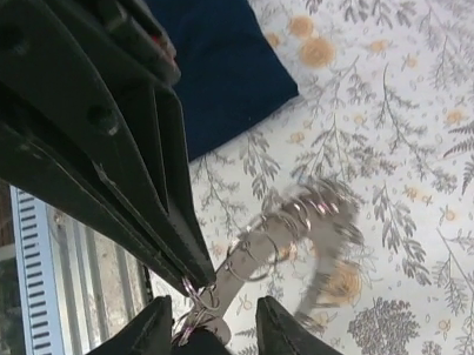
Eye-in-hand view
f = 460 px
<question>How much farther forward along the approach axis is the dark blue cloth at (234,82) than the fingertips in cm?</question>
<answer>36.1 cm</answer>
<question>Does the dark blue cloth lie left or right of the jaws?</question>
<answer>right</answer>
